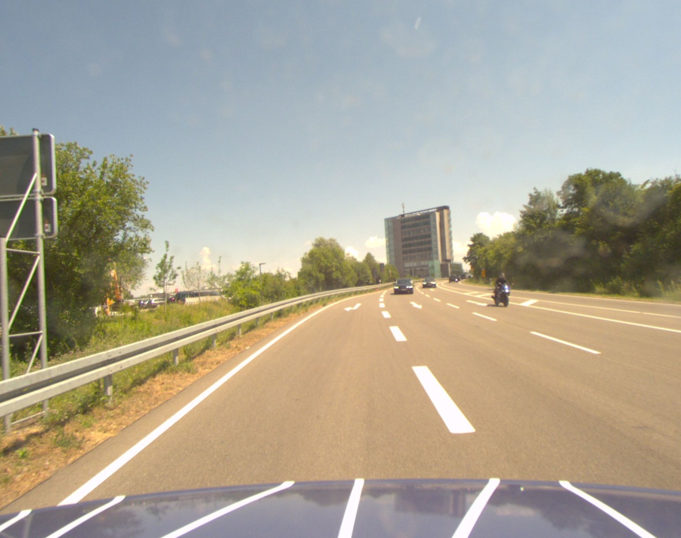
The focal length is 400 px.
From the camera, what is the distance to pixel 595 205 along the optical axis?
28749mm

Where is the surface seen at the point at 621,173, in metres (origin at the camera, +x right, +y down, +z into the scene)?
(24.94, -8.39, 34.27)

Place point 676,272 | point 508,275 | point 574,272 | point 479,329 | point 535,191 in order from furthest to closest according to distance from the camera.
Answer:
point 508,275 > point 535,191 > point 574,272 > point 676,272 > point 479,329

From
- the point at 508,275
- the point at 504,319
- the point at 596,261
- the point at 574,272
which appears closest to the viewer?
the point at 504,319

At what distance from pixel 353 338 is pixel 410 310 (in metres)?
8.68

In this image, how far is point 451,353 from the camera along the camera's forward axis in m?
8.45

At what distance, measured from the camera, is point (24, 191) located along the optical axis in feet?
16.3

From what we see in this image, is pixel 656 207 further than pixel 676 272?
Yes

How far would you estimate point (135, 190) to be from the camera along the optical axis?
15.4 meters

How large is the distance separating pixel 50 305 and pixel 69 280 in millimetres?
1029

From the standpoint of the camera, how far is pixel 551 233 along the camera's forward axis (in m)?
38.3

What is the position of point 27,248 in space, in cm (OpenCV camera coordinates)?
(-375, -23, 503)

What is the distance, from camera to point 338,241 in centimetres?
7085

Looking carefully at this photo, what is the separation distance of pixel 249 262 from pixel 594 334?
3126 centimetres

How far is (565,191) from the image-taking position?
36860 millimetres

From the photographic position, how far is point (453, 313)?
56.3 feet

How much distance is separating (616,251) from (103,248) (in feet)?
105

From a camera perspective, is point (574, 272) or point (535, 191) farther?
point (535, 191)

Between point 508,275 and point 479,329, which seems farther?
point 508,275

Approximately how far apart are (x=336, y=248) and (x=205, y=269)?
4009 cm

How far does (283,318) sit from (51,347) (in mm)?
8001

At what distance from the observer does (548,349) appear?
8.34 metres

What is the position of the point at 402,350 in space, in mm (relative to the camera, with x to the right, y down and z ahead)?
(1453, 1887, 9032)
